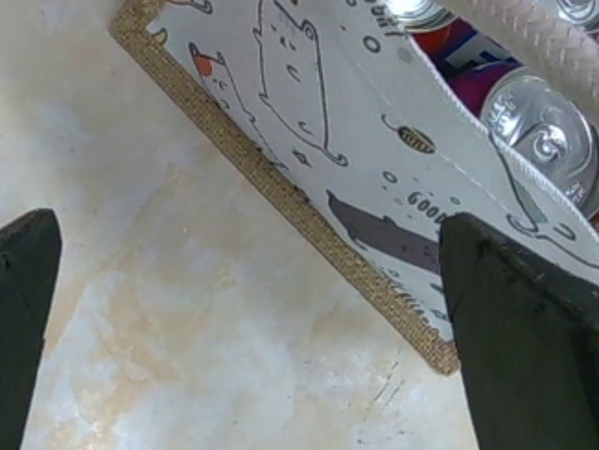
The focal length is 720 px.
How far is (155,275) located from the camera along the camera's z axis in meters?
0.297

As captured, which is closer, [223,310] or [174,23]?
[174,23]

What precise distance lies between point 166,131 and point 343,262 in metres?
0.097

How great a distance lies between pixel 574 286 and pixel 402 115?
9.5 centimetres

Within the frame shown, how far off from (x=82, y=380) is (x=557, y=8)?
0.727ft

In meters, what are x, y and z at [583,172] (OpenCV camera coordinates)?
(0.092, -0.018, 0.240)

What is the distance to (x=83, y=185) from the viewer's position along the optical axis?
28.7cm

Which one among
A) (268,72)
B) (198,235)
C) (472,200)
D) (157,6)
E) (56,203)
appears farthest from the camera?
(198,235)

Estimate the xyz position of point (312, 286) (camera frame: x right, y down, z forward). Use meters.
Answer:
(0.005, 0.026, 0.324)

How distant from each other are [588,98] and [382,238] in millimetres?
167

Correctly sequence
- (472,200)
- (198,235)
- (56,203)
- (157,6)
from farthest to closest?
(198,235)
(56,203)
(157,6)
(472,200)

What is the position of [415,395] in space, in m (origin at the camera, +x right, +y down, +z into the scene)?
(0.051, 0.076, 0.339)

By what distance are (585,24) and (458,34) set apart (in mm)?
46

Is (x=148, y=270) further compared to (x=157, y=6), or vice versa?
(x=148, y=270)

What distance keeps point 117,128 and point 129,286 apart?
0.065m

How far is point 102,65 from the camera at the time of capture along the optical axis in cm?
29.3

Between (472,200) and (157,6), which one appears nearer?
(472,200)

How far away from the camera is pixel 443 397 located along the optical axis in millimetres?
345

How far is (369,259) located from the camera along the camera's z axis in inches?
12.19

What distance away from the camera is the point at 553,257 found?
19.9 centimetres

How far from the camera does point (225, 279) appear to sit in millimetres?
308

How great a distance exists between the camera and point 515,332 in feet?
0.365

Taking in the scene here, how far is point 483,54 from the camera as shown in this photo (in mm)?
244
